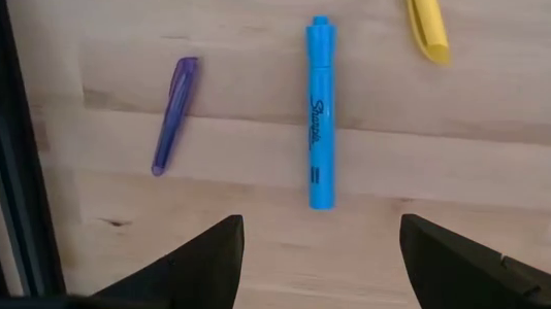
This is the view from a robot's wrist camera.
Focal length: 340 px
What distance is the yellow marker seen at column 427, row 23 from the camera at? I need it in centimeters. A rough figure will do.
I'd say 19 cm.
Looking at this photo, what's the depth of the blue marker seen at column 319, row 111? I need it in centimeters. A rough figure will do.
Maybe 21 cm.
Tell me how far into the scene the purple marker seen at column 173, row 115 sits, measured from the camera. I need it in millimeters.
It's 224 mm away.
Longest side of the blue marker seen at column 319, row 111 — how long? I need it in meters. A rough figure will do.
Somewhere around 0.12 m.
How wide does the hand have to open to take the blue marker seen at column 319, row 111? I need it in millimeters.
My estimate is 17 mm.
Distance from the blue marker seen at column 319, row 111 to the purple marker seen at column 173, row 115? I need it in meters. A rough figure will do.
Best guess: 0.10 m.
